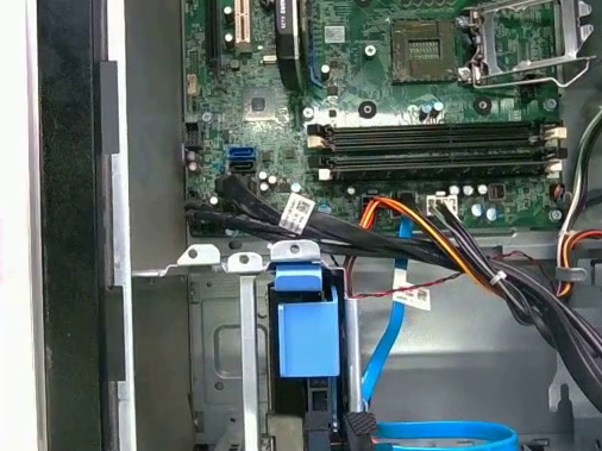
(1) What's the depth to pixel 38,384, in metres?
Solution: 0.326
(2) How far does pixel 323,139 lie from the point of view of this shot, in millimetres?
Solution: 294
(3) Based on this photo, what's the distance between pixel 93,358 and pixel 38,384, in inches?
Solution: 8.8
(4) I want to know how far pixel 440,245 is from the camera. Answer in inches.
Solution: 9.9
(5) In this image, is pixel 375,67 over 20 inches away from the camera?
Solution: no
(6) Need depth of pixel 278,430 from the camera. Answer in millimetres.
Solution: 166
